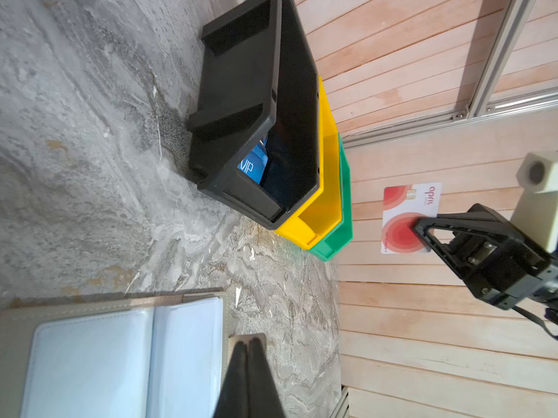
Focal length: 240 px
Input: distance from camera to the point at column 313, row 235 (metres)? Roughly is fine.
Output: Roughly 0.35 metres.
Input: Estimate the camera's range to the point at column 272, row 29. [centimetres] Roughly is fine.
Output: 18 centimetres or so.
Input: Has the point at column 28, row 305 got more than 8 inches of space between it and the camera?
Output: Nope
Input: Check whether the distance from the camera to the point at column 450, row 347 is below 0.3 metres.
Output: Nope
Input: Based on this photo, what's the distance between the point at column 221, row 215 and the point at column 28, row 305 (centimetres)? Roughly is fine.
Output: I get 15 centimetres.
